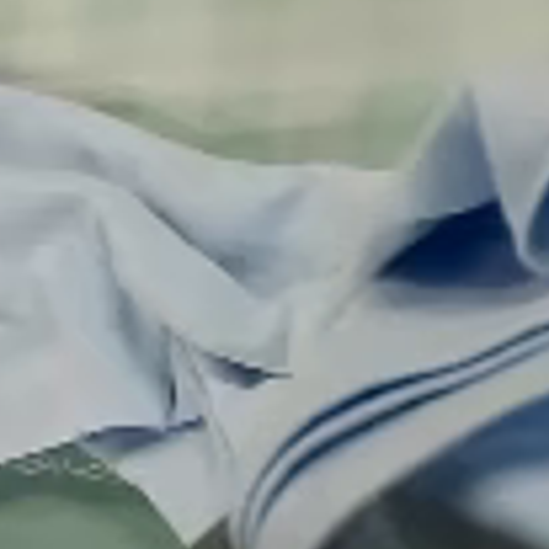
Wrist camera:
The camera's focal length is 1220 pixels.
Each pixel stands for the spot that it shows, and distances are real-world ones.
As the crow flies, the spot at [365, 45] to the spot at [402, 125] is 4.2 cm.
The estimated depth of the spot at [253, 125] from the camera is 54.3 cm.
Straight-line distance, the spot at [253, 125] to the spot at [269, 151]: 1.6 cm.
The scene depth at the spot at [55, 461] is 55.9 cm.
